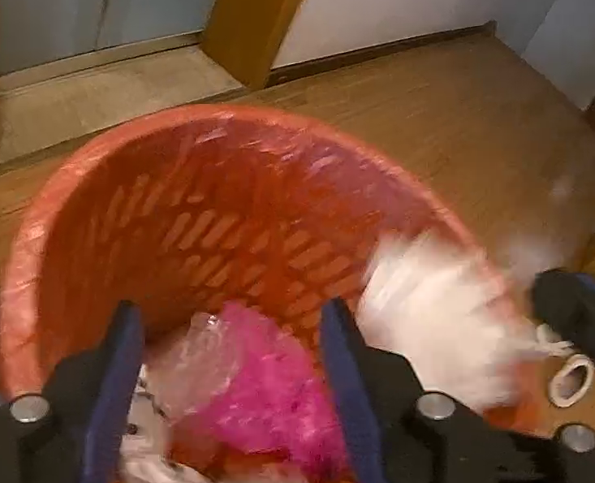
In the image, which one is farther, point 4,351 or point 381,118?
point 381,118

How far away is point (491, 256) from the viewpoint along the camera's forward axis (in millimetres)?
1647

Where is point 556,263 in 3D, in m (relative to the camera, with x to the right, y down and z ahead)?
(1.046, 0.108, 1.820)

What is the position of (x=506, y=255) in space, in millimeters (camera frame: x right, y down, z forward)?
(753, 61, 1689)

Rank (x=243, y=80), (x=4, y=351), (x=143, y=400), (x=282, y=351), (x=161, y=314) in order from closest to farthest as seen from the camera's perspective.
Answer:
(x=4, y=351), (x=143, y=400), (x=282, y=351), (x=161, y=314), (x=243, y=80)

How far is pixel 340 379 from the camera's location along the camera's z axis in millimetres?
106

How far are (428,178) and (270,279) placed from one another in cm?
148.1

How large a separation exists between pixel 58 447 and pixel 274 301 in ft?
1.142

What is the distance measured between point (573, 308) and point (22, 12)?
1.364 m

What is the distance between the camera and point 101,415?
0.082 metres

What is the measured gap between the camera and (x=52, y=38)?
1205 millimetres

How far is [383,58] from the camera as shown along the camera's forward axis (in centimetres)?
230.1

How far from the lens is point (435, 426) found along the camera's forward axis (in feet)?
0.256

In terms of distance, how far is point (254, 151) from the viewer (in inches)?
12.22

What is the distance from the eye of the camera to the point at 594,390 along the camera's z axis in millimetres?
1392

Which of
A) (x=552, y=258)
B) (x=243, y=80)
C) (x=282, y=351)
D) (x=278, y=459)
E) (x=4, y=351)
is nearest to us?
(x=4, y=351)

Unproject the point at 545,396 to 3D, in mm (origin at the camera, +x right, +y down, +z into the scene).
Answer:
(743, 467, 1302)

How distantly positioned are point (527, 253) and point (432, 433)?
6.175 ft

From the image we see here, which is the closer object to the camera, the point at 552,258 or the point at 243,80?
the point at 243,80

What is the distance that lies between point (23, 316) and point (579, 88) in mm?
4717

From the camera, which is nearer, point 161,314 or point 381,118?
point 161,314

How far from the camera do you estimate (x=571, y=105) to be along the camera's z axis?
342.9cm

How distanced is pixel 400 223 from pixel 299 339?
14.9cm
